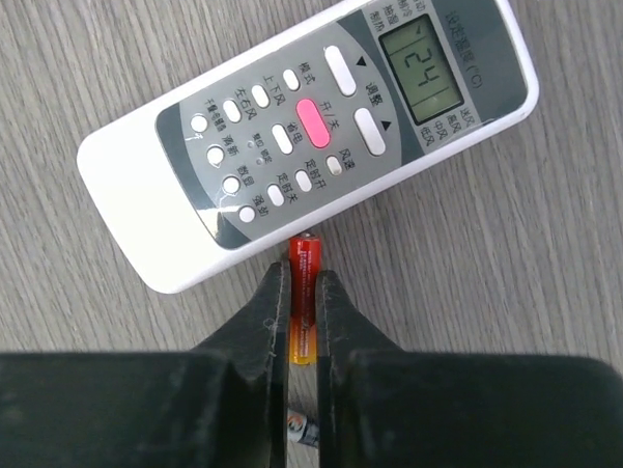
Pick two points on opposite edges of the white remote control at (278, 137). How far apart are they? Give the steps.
Actual size ~ 13.2 cm
Endpoints: (107, 224), (514, 19)
Apparent size = sqrt((514 - 107)**2 + (224 - 19)**2) = 456 px
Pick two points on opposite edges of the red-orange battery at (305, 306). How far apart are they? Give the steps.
Actual size ~ 4.1 cm
Endpoints: (305, 232), (305, 363)
Apparent size = 363 - 232 = 131 px
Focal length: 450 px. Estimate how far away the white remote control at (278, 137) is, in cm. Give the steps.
Distance from the camera = focal length * actual size / apparent size = 450 * 13.2 / 456 = 13.0 cm
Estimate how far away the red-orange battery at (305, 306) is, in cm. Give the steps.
Distance from the camera = focal length * actual size / apparent size = 450 * 4.1 / 131 = 14.1 cm
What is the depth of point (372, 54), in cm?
12.6
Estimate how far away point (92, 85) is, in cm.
14.0
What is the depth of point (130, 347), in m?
0.155
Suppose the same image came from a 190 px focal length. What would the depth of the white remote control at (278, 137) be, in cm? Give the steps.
Distance from the camera = focal length * actual size / apparent size = 190 * 13.2 / 456 = 5.5 cm
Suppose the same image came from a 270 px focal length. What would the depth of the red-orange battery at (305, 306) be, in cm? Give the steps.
Distance from the camera = focal length * actual size / apparent size = 270 * 4.1 / 131 = 8.5 cm
